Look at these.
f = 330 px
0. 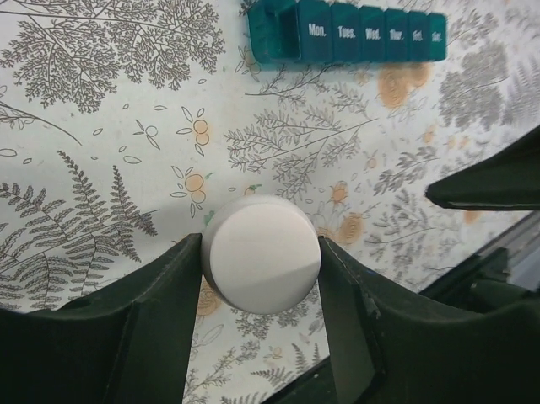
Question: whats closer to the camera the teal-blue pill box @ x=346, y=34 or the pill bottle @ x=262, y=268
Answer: the pill bottle

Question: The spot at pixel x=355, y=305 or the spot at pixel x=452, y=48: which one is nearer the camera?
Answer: the spot at pixel x=355, y=305

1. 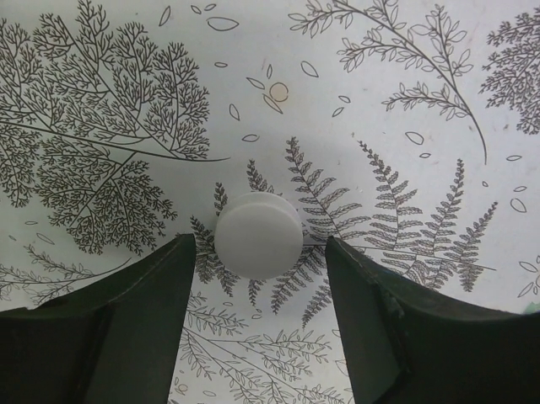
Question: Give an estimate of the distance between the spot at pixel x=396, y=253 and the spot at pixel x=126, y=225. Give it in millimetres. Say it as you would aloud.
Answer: one hundred twenty-nine millimetres

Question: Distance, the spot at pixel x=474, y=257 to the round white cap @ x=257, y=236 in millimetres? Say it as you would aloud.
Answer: one hundred six millimetres

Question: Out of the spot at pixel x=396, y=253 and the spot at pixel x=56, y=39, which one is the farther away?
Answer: the spot at pixel x=396, y=253

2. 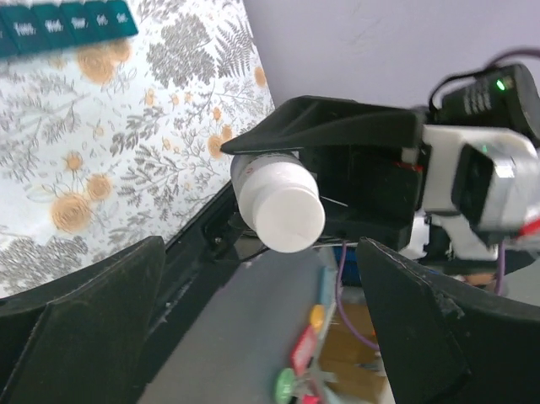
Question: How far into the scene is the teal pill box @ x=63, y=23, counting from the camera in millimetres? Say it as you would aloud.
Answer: three hundred nineteen millimetres

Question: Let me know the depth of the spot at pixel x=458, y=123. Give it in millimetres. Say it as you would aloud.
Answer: two hundred fifty-one millimetres

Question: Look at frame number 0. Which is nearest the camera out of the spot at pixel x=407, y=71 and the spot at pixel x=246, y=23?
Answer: the spot at pixel x=246, y=23

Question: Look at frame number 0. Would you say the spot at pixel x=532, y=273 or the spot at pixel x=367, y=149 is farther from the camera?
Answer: the spot at pixel x=532, y=273

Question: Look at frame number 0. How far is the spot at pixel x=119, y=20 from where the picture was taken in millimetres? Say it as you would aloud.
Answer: one hundred eighty-one millimetres

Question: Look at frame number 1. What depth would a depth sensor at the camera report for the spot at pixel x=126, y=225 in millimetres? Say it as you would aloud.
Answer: one hundred fifty-five millimetres

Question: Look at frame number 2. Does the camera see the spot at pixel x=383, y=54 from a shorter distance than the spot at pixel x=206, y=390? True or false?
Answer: false

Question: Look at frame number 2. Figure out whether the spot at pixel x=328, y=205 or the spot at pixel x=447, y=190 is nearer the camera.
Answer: the spot at pixel x=447, y=190

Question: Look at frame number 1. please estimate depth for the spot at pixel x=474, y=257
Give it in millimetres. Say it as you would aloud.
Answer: one hundred fifty-seven millimetres

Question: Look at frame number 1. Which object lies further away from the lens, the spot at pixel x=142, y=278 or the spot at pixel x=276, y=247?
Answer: the spot at pixel x=276, y=247

